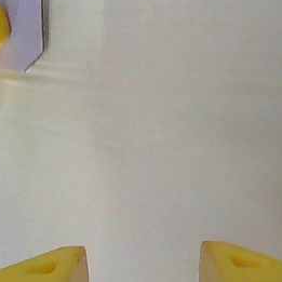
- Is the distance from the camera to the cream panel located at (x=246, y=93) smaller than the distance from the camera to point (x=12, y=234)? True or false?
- True.
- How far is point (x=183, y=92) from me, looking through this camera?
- 12.4 cm.
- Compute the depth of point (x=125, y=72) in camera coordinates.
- 14.0 cm.
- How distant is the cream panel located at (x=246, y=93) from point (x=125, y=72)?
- 4.6 cm.
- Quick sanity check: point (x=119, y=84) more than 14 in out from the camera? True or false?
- False.
